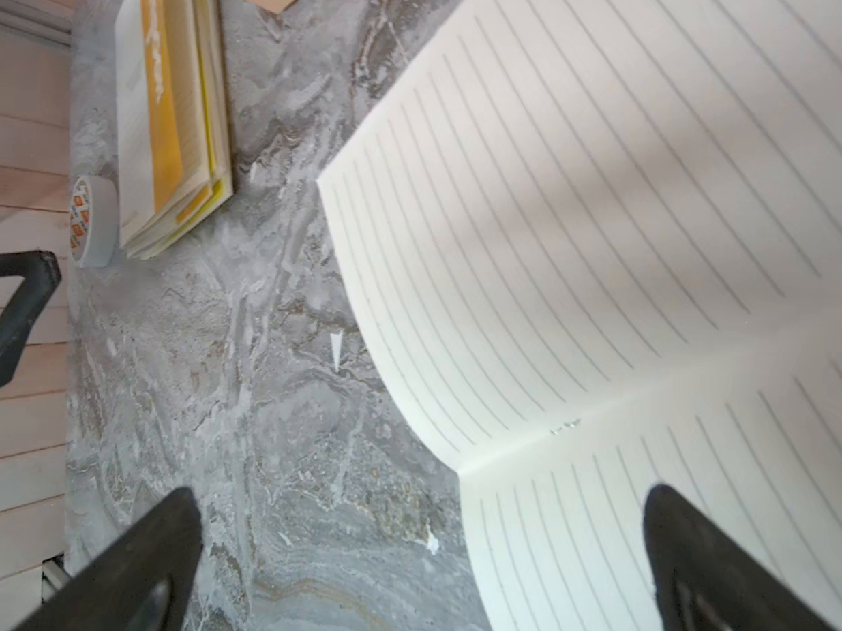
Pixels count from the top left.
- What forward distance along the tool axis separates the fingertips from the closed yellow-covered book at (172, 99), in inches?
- Approximately 10.2 in.
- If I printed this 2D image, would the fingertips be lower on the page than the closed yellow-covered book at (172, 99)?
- Yes.
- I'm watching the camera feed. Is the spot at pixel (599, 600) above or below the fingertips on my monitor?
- In the photo, the spot at pixel (599, 600) is below the fingertips.
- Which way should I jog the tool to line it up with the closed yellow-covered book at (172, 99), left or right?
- Left for the closed yellow-covered book at (172, 99).
